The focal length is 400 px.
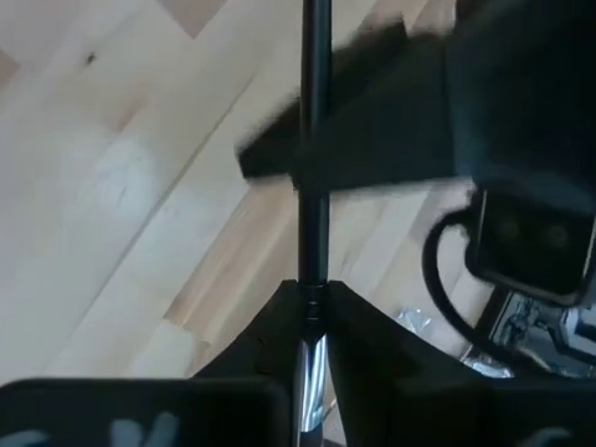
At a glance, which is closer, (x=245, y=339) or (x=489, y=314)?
(x=245, y=339)

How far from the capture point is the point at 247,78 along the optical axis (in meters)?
0.257

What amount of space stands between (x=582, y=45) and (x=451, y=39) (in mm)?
23

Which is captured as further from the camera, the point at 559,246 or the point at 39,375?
the point at 39,375

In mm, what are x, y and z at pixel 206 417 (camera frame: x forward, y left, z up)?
(36, 8, -17)

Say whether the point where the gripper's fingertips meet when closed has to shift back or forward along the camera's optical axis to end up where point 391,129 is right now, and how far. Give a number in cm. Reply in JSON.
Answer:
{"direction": "back", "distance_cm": 1.9}

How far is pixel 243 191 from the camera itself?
271mm

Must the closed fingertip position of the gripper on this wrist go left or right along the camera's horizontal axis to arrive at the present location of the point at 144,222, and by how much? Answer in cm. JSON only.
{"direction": "left", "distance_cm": 9.3}

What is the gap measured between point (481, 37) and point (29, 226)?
20.6 centimetres

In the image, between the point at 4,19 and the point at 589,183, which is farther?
the point at 4,19

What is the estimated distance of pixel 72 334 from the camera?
0.701ft

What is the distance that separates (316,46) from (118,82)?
15.9 cm

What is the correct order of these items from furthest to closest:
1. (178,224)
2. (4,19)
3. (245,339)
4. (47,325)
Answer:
1. (178,224)
2. (47,325)
3. (4,19)
4. (245,339)

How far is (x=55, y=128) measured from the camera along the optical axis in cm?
19.2

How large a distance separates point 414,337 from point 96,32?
8.20 inches

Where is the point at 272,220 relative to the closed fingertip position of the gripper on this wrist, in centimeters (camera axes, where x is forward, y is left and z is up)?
(18.1, 2.3, 2.1)

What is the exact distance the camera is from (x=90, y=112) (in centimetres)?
20.1

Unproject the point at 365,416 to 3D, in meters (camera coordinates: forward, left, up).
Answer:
(0.071, -0.012, -0.034)

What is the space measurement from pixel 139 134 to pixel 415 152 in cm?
17.4

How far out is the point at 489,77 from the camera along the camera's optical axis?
0.083 metres

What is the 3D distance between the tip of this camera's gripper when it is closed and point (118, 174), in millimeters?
154

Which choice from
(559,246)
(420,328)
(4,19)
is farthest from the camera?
(420,328)

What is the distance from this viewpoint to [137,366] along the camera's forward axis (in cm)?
24.3

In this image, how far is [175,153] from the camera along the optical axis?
234mm

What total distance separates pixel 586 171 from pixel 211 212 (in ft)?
0.672

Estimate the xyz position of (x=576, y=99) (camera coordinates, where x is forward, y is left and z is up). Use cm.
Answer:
(8.2, -5.5, 2.4)

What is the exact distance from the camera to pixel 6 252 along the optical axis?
7.37 inches
